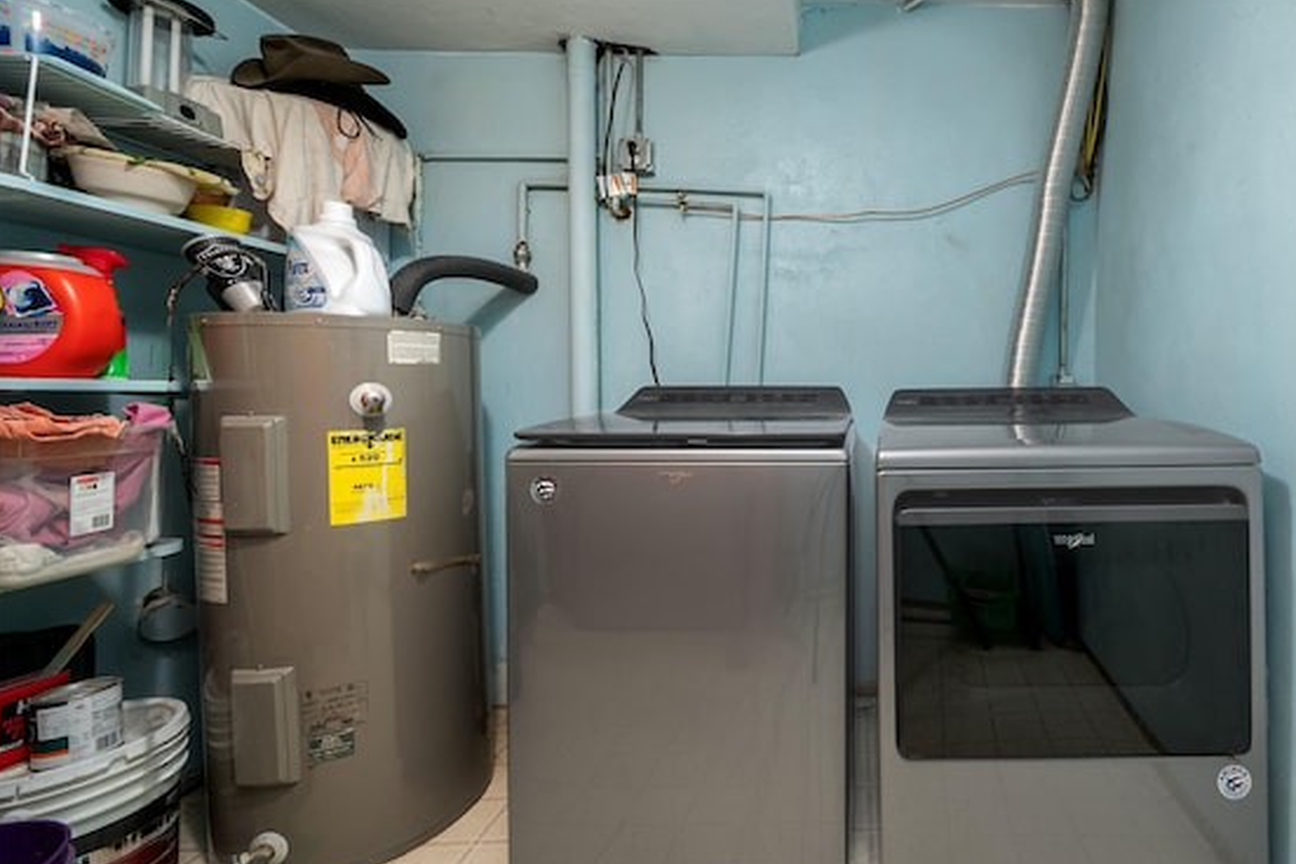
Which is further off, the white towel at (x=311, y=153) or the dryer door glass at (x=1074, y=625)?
The white towel.

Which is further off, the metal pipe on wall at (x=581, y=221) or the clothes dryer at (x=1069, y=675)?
The metal pipe on wall.

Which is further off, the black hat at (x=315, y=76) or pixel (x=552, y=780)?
The black hat at (x=315, y=76).

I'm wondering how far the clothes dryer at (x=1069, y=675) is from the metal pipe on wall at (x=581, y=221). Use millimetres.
They're about 1631 mm apart.

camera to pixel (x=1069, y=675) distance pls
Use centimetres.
135.1 cm.

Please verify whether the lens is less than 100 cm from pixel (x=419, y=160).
nope

